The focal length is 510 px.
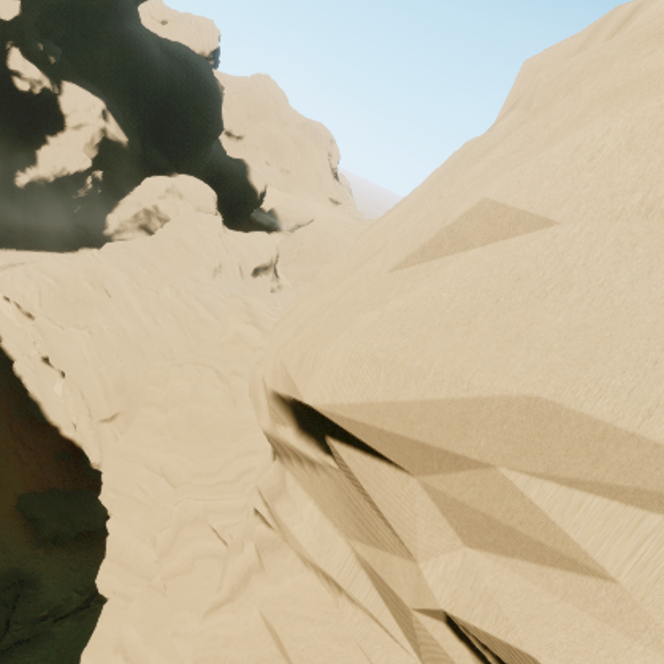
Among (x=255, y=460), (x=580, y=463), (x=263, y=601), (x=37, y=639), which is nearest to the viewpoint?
(x=580, y=463)

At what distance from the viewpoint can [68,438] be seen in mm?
38603

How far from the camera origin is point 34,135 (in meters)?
55.9

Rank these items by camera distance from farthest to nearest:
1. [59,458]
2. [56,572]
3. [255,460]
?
[59,458] → [56,572] → [255,460]

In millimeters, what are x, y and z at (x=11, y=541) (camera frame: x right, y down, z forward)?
(-21283, 13797, 33168)

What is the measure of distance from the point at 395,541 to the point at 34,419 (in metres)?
42.0

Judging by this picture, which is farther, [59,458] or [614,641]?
[59,458]

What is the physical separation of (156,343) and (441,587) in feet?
129

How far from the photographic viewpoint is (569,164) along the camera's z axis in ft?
11.2

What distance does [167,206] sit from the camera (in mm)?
64428

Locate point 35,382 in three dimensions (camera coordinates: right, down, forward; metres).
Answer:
(-24.28, 4.08, 40.34)

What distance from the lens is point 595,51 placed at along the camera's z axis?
402 cm

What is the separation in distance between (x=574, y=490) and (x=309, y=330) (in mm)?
2812

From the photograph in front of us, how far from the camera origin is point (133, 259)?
46.8 metres

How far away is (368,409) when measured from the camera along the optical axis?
413 centimetres

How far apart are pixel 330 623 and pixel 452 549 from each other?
98.2 inches

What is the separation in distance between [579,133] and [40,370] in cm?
4620

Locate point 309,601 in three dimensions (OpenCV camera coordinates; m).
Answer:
(-0.29, 3.22, 6.26)

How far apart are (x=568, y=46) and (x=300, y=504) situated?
20.2 feet

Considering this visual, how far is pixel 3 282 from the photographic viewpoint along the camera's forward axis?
45.2m

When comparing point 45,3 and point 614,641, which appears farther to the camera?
point 45,3

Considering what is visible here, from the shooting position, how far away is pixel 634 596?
9.72ft
